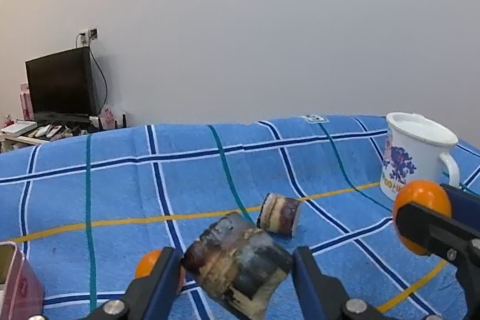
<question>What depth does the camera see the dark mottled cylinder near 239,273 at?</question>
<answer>10.2 centimetres</answer>
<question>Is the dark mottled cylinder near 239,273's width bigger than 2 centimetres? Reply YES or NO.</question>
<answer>YES</answer>
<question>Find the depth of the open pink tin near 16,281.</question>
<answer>13.4 centimetres</answer>
